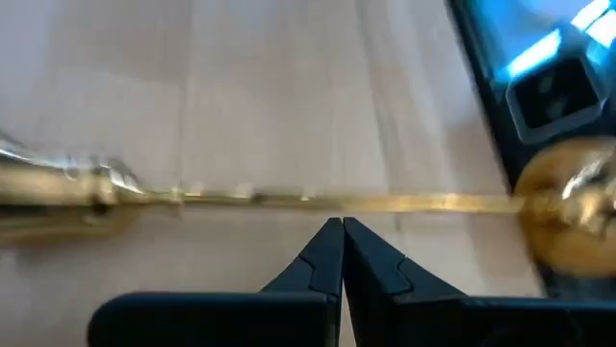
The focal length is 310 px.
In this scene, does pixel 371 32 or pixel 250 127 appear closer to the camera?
pixel 250 127

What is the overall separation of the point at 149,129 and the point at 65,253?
0.160 feet

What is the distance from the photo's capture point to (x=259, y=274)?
0.11m

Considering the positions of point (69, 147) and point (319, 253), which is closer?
point (319, 253)

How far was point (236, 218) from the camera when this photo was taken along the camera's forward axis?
0.12 metres

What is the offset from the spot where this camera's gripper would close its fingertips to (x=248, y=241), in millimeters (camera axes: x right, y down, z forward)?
(-33, 5, 8)

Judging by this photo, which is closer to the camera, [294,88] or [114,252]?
[114,252]

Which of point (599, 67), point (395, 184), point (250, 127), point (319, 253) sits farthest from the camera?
point (599, 67)

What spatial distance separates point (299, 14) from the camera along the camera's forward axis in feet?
0.57

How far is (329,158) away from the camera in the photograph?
14.7 centimetres

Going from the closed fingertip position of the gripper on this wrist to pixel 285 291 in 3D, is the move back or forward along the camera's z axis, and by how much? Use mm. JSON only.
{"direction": "back", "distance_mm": 51}

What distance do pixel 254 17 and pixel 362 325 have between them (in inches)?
5.86

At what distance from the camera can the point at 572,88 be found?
194mm

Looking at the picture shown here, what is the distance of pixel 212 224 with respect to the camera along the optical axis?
11.4 cm

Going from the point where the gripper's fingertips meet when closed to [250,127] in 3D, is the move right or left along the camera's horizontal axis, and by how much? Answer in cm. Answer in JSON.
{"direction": "left", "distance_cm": 3.6}

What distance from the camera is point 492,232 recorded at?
0.593 feet

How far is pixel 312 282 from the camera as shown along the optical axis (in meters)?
0.06

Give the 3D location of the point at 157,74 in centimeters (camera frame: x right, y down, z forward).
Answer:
(-6.2, -4.1, 12.4)

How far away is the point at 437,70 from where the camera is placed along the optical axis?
8.33 inches

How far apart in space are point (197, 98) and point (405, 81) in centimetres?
12.6

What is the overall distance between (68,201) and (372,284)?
9.1cm

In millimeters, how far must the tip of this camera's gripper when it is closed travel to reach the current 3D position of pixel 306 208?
26

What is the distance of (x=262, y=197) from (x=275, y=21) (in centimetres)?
9.8

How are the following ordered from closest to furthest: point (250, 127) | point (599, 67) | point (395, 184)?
point (250, 127)
point (395, 184)
point (599, 67)

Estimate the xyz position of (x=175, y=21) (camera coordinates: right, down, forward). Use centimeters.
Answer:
(-6.0, -6.9, 13.7)

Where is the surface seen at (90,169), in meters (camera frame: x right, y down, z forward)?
(-0.069, -0.002, 0.097)

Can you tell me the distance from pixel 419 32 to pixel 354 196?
144 mm
